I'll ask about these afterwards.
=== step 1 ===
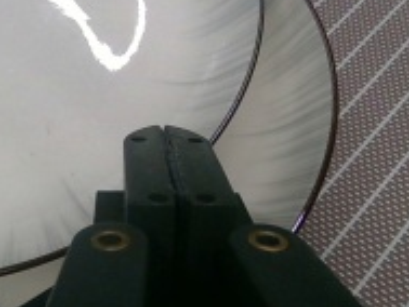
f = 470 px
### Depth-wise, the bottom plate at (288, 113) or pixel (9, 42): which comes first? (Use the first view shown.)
The bottom plate at (288, 113)

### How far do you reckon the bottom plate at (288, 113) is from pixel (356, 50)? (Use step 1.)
3.1 inches

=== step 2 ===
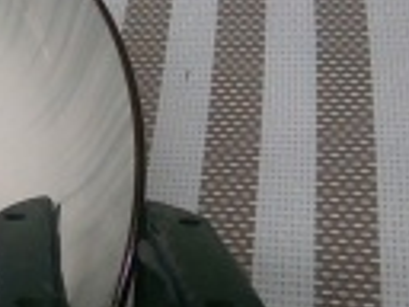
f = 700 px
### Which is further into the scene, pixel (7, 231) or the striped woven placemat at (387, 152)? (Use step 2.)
The striped woven placemat at (387, 152)

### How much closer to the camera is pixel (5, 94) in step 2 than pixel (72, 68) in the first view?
1.1 inches

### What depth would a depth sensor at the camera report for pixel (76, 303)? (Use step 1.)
2.2 inches

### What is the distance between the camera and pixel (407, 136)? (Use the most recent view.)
6.1 inches

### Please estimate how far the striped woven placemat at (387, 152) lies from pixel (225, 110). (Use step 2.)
1.3 inches

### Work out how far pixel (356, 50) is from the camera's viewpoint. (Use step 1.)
7.7 inches

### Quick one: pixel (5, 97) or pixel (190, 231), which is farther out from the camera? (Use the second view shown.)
Pixel (5, 97)

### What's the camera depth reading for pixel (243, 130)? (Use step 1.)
5.3 inches

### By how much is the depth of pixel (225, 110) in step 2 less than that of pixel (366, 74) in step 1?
1.2 inches

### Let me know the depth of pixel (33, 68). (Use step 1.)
6.7 inches

